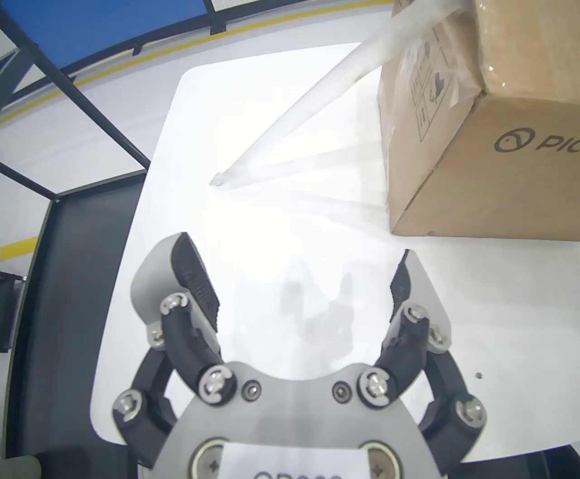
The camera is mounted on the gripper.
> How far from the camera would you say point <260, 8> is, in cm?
Roughly 168.0cm.
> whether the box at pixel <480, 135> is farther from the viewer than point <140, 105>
No.
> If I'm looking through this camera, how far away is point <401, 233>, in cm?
Roughly 23.6cm.
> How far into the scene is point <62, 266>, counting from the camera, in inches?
Roughly 20.1in.
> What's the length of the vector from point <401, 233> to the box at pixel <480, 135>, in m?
Roughly 0.134m.
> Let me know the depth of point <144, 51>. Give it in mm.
Roughly 1790mm.
